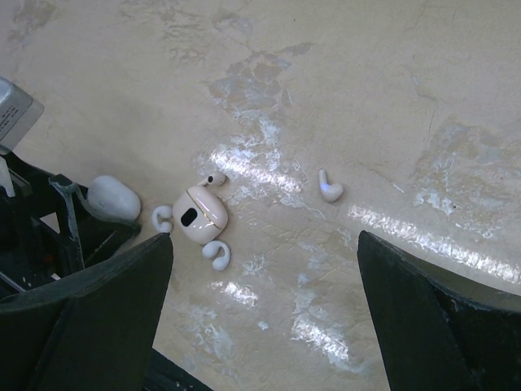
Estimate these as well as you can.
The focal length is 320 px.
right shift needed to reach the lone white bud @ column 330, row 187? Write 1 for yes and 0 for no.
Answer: 1
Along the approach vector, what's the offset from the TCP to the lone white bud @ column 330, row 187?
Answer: The lone white bud @ column 330, row 187 is 10.1 cm ahead.
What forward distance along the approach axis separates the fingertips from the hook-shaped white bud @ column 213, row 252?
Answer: Approximately 7.0 cm.
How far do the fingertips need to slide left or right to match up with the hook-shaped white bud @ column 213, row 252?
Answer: Something like 4.8 cm to the left.
